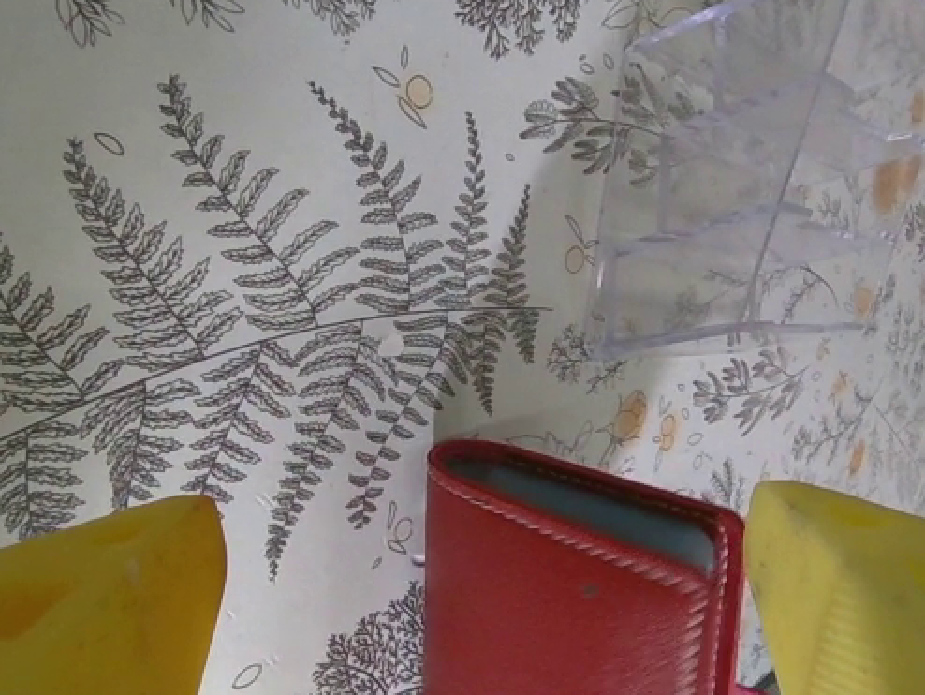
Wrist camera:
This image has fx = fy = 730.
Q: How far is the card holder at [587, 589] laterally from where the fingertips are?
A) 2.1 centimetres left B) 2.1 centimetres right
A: B
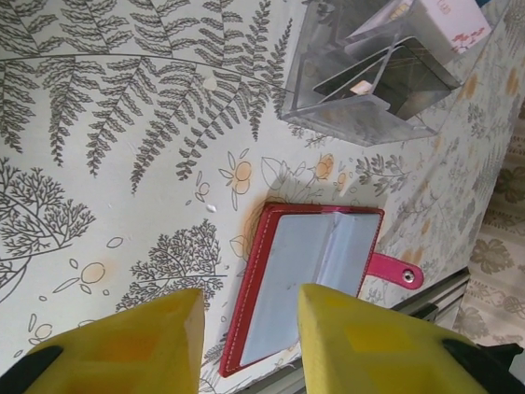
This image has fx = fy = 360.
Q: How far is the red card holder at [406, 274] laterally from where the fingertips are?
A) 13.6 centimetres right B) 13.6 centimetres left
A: A
